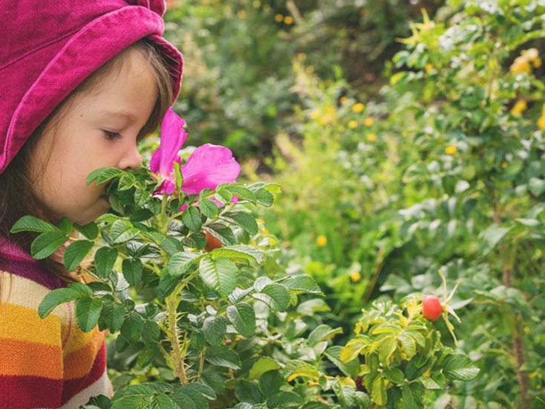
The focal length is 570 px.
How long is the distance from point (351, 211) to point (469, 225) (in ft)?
2.71

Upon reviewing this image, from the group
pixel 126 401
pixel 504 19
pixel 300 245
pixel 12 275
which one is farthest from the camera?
pixel 300 245

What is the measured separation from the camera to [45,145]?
39.5 inches

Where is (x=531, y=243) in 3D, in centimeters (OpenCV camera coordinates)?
(106, 16, 235)

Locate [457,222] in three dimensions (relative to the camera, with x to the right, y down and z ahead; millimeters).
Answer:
(595, 58, 1830)

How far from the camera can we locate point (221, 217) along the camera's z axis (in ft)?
2.88

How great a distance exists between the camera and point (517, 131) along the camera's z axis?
1.67 meters

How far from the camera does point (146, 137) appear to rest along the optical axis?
1243mm

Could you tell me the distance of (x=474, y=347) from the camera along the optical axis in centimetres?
173

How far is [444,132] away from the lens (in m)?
1.67

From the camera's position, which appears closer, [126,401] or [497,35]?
[126,401]

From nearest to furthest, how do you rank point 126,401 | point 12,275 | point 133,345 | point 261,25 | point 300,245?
1. point 126,401
2. point 12,275
3. point 133,345
4. point 300,245
5. point 261,25

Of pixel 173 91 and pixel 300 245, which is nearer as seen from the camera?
pixel 173 91

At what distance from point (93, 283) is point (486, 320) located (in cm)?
166

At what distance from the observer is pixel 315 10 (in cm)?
542

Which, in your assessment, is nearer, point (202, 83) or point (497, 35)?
point (497, 35)

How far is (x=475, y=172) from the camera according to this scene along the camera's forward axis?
5.34 feet

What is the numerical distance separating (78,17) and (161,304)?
504 millimetres

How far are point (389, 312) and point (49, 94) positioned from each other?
708mm

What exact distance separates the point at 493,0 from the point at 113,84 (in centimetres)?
108

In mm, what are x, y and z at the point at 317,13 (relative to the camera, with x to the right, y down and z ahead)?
(402, -1710, 5116)

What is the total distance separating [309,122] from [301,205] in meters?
1.26

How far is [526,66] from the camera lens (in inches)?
112
